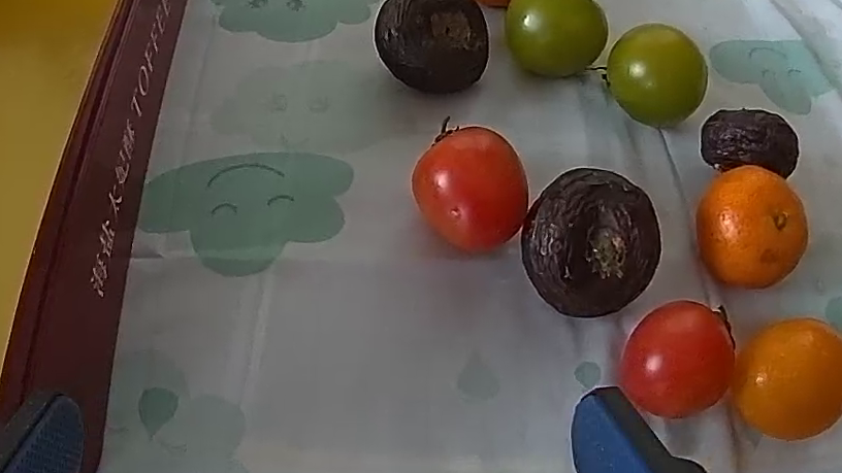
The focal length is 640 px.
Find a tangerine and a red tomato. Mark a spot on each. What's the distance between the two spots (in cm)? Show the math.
Tangerine: at (753, 225), depth ≈ 15.6 cm
Red tomato: at (466, 178), depth ≈ 16.8 cm
Difference in the image plane ≈ 8.8 cm
Depth difference = 16.8 - 15.6 = 1.2 cm
Total distance = √(difference in the image plane² + depth difference²) = √(8.8² + 1.2²) = 8.9 cm
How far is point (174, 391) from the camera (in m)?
0.16
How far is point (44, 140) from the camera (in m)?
0.21
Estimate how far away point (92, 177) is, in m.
0.15
